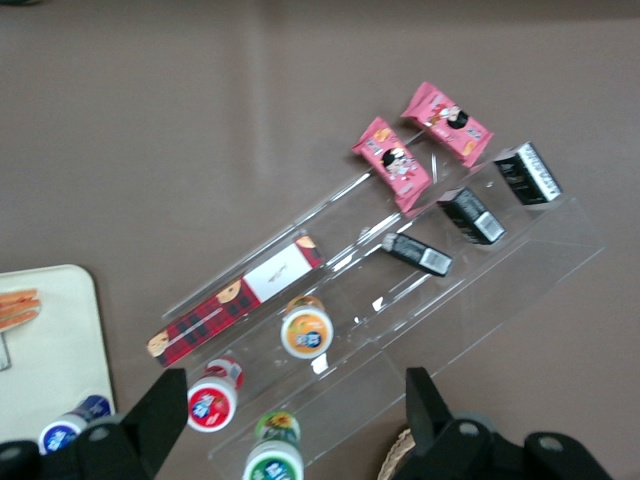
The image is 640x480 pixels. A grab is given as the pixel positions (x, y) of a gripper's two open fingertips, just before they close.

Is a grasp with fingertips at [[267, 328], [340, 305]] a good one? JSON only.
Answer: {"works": true}

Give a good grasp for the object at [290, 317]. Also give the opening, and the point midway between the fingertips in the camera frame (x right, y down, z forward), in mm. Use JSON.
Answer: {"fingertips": [[273, 329], [339, 323]], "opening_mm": 77, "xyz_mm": [-20, 99, 444]}

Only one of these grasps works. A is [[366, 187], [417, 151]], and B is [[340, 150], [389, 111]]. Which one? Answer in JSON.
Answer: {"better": "A", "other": "off_balance"}

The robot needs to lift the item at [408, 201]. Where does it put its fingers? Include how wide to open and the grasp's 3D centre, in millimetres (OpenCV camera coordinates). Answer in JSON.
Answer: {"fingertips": [[368, 188], [413, 146]], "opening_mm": 88, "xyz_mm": [94, -104, 549]}

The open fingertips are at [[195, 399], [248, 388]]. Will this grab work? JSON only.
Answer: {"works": true}

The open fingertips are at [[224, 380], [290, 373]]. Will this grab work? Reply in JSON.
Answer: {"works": false, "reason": "finger_hits_object"}

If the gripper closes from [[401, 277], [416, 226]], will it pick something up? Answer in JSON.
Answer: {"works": true}

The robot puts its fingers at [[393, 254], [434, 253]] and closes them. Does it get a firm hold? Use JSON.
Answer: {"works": false, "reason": "too_narrow"}

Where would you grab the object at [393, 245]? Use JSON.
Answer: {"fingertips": [[403, 271], [420, 235]]}

